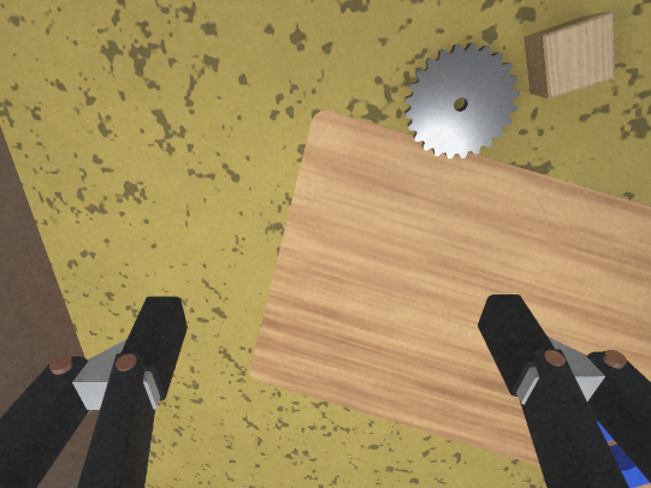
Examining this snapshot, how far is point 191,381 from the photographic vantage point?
0.310 meters

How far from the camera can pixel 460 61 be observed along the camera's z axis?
187 mm

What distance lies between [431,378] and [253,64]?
0.749ft

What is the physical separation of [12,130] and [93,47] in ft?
0.256

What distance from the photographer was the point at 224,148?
226 millimetres

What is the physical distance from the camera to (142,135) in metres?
0.228

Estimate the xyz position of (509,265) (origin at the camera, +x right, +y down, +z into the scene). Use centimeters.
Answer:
(10.7, 1.3, 23.6)

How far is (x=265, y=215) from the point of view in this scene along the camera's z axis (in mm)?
241

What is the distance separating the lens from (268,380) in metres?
0.299

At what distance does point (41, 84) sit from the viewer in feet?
0.730

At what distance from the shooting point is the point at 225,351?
292 millimetres

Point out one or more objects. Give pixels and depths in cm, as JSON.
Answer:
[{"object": "block", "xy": [570, 55], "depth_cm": 16.8}, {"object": "gear", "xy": [478, 93], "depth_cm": 19.2}]

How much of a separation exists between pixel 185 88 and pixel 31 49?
0.087 m

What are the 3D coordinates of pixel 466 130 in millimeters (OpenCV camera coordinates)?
(69, -55, 200)
